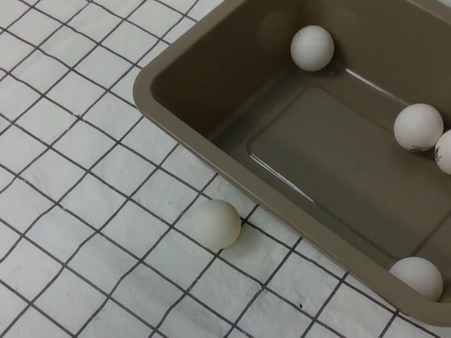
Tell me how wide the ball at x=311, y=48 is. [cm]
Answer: 3.9
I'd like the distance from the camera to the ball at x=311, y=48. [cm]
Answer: 54.4
